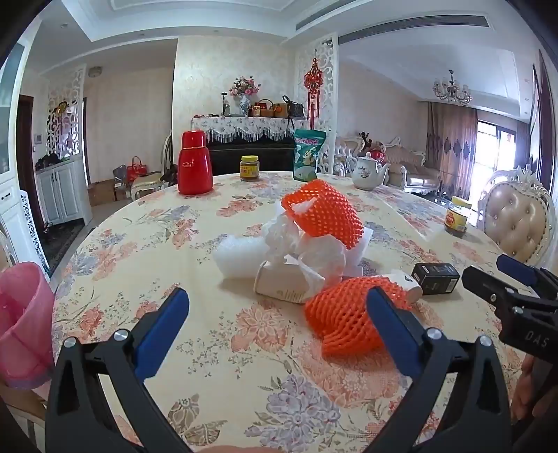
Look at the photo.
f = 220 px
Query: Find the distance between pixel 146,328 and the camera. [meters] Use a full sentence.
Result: From the viewpoint of this photo, pixel 146,328 is 0.07 m away.
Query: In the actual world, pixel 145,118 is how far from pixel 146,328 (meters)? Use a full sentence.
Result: Pixel 145,118 and pixel 146,328 are 4.25 m apart.
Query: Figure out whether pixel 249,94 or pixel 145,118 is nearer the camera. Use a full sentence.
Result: Of pixel 145,118 and pixel 249,94, the camera is closer to pixel 249,94.
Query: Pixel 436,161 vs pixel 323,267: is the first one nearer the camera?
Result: no
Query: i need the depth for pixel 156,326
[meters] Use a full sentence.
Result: Pixel 156,326 appears at a camera distance of 0.07 m.
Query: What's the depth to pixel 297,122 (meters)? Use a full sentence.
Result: From the look of it, pixel 297,122 is 2.69 m from the camera.
